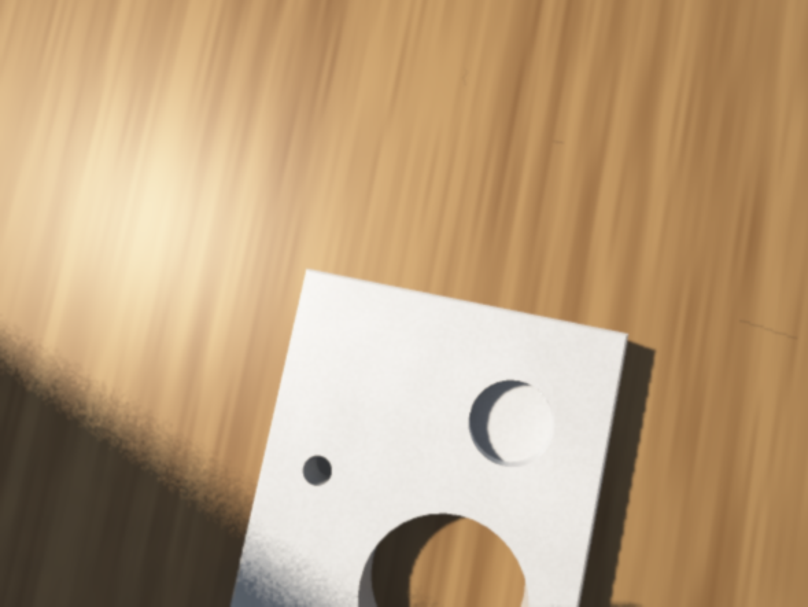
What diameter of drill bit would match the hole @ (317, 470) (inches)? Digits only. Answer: 0.2
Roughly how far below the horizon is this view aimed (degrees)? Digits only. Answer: 82
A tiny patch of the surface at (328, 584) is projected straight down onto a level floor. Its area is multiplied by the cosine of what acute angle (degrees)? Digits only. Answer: 0
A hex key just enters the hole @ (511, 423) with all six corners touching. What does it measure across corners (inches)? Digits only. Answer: 0.6
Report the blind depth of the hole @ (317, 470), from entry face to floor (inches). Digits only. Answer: 0.4
